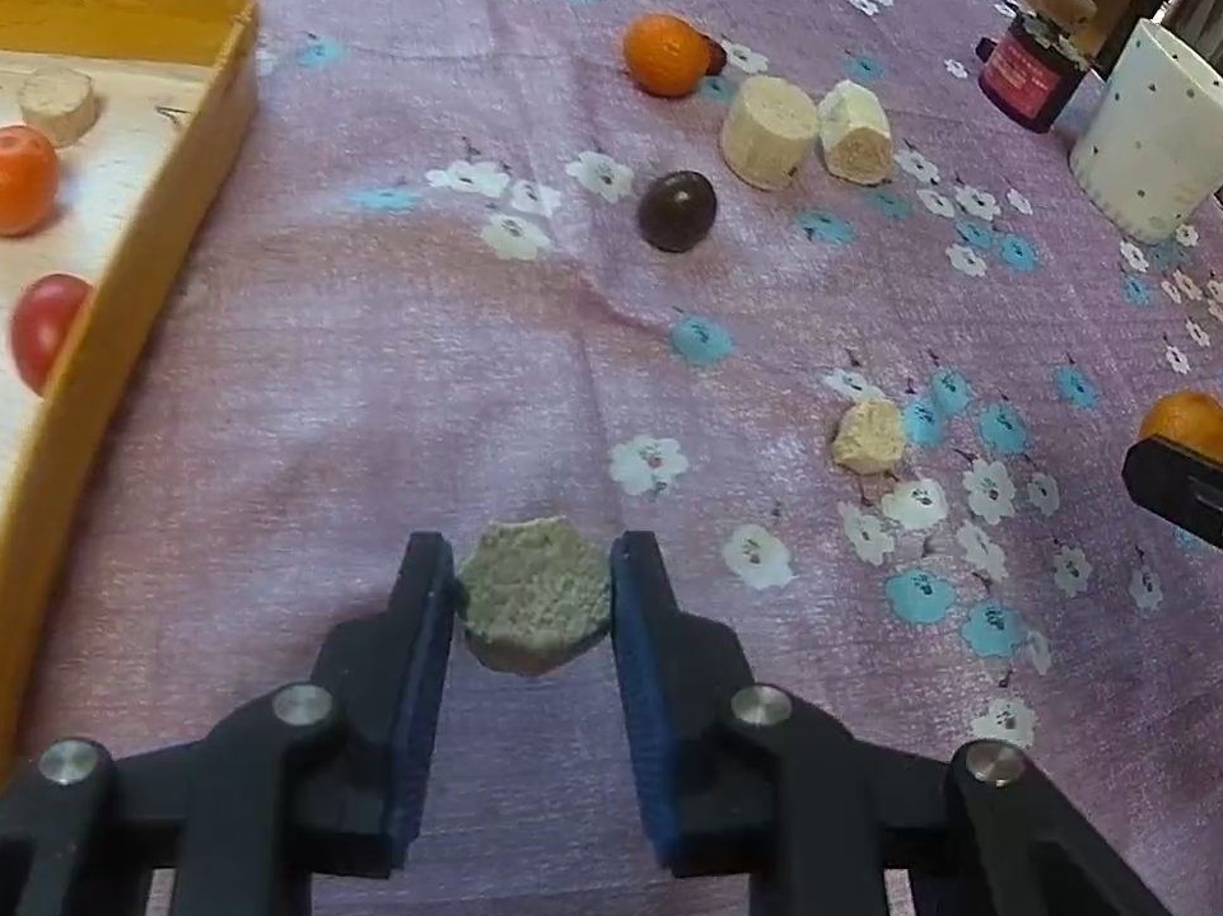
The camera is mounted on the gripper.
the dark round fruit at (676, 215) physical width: 2.6 centimetres
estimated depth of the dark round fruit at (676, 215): 24.7 centimetres
